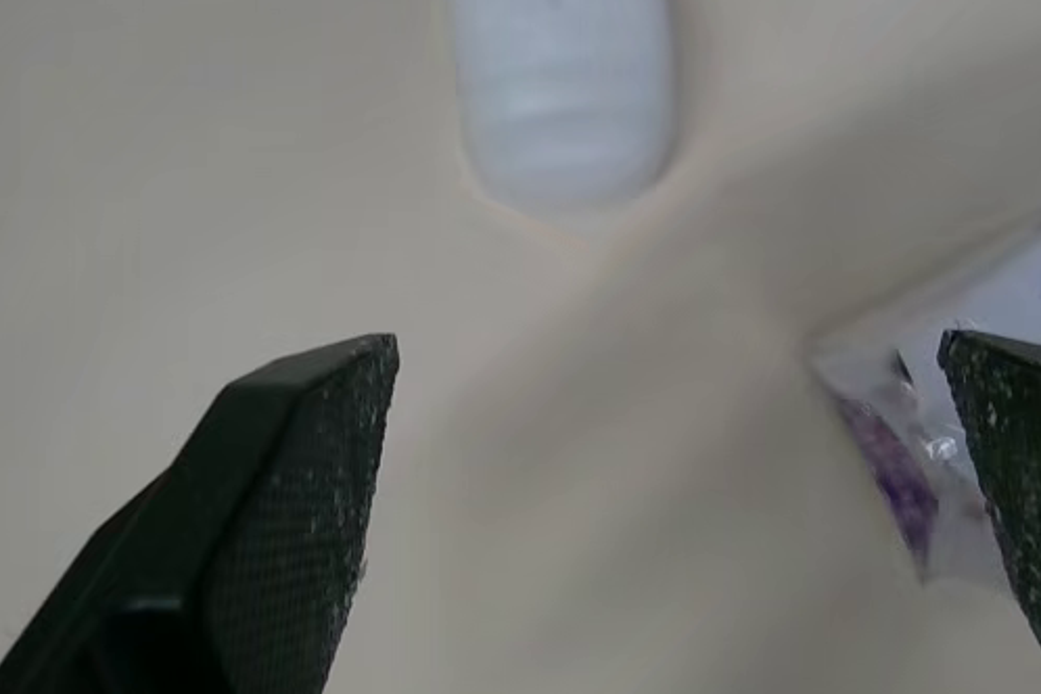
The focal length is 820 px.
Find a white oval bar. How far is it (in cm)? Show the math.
Location: (561, 38)
Edge pixels: (454, 52), (674, 30)
Size in pixels = sqrt((674 - 454)^2 + (52 - 30)^2) = 221 px
Real size ≈ 5.0 cm
Depth = focal length * real size / size in pixels = 820 * 5.0 / 221 = 18.6 cm
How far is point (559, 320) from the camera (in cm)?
18.6
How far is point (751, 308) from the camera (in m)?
0.193
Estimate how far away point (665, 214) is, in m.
0.193
